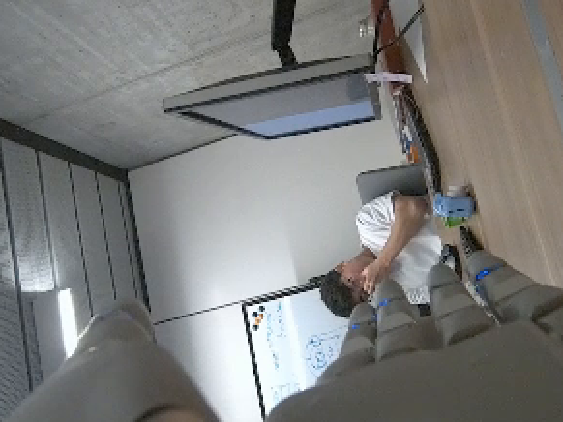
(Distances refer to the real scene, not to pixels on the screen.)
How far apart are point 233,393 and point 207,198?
3.406 feet

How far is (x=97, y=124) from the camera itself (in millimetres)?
2132

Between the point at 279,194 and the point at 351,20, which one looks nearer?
the point at 351,20

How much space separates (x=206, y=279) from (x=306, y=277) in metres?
0.591

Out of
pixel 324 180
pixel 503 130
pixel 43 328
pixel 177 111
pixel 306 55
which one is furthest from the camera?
pixel 324 180

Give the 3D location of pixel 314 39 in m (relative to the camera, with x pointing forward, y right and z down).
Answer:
(1.929, 0.147, -0.680)

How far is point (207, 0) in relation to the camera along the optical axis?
5.026 feet

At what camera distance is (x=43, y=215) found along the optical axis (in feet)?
6.504

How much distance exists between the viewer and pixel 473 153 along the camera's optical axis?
1.564 ft

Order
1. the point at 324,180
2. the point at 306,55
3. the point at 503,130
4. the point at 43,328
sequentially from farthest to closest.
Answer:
the point at 324,180, the point at 306,55, the point at 43,328, the point at 503,130

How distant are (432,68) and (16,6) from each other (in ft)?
4.306

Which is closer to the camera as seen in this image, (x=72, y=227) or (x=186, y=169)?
(x=72, y=227)

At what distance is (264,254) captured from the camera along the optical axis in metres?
2.411

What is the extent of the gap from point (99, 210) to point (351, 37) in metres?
1.537

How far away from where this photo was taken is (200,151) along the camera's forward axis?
8.536 feet

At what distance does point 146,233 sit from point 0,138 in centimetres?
91.2

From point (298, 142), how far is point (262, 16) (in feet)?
2.856

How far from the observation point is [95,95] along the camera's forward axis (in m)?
1.916

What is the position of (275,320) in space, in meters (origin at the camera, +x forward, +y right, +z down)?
(2.028, -0.026, 0.488)

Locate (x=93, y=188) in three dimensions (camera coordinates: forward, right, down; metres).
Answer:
(2.372, -1.007, -0.100)

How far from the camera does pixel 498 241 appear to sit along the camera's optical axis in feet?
1.478

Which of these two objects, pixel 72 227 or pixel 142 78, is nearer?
pixel 142 78

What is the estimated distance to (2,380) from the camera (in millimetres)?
1555
